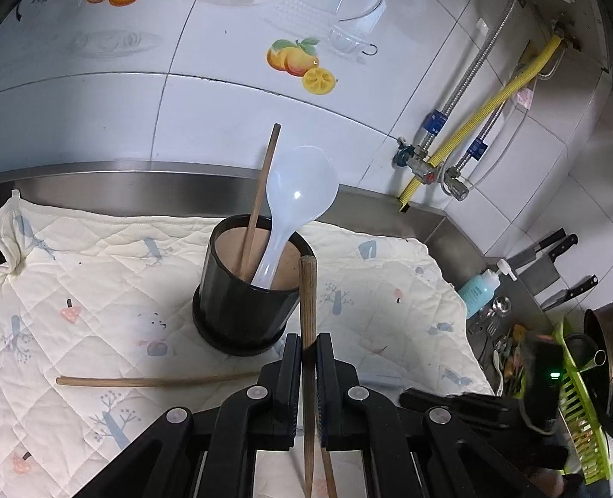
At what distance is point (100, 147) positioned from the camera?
0.723 ft

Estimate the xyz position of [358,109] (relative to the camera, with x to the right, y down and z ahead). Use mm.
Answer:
(72, -200, 335)

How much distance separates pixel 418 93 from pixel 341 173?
188 mm

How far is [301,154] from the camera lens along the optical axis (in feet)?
0.888

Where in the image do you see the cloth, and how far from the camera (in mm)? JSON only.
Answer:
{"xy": [94, 282], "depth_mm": 239}

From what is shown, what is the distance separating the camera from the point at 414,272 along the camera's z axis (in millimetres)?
525

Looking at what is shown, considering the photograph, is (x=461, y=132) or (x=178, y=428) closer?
(x=178, y=428)

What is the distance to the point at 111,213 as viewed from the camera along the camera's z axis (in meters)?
0.257

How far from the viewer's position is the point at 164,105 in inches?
9.08

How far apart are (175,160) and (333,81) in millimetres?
220

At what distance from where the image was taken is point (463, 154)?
449 millimetres

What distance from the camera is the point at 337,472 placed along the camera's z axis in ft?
0.645

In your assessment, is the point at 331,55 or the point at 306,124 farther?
the point at 306,124

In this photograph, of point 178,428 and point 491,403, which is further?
point 491,403

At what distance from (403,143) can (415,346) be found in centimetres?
33.7

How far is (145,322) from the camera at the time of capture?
24.1 cm

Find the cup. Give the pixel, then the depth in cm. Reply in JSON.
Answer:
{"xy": [247, 293], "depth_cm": 20.6}

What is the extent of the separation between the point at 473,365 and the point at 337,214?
15.32 inches

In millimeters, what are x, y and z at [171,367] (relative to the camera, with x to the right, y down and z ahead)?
(-136, 114, 221)
